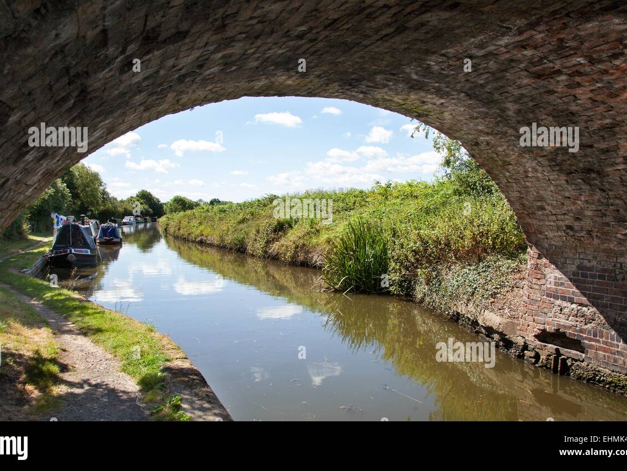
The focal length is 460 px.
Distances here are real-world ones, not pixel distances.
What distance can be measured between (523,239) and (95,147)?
750 cm

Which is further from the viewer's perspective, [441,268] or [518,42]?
[441,268]

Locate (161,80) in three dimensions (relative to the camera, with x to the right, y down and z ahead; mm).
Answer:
(-1170, -1190, 3513)

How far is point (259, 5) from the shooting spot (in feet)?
9.54

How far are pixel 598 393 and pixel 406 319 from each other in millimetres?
4236

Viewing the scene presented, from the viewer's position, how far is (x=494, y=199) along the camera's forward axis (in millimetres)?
10829

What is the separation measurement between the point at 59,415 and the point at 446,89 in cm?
521

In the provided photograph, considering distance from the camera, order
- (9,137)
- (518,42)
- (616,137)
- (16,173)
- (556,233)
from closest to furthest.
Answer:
1. (9,137)
2. (16,173)
3. (518,42)
4. (616,137)
5. (556,233)

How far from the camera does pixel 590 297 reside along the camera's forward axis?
21.4ft

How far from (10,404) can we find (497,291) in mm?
7416

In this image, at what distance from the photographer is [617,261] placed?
243 inches

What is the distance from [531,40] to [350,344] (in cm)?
610

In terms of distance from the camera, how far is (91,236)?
22.0 m

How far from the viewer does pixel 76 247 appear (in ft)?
63.3

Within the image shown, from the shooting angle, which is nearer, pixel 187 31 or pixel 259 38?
pixel 187 31

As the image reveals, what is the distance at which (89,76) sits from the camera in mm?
2646

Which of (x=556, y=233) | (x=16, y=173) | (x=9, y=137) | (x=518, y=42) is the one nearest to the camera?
(x=9, y=137)

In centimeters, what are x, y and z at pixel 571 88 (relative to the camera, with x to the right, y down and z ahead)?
(252, -144, 456)

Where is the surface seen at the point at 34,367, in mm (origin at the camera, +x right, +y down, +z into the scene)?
(-3215, 1519, 5234)

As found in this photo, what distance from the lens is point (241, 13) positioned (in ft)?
9.66

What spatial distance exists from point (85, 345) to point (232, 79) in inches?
187

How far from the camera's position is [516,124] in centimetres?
564

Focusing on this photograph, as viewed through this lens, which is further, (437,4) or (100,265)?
(100,265)
